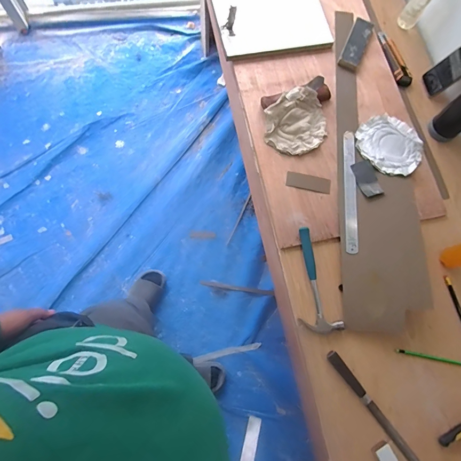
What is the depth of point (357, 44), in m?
0.950
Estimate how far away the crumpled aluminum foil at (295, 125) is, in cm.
86.3
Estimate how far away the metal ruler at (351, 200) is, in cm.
83.5
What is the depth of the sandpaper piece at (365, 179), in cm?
83.7
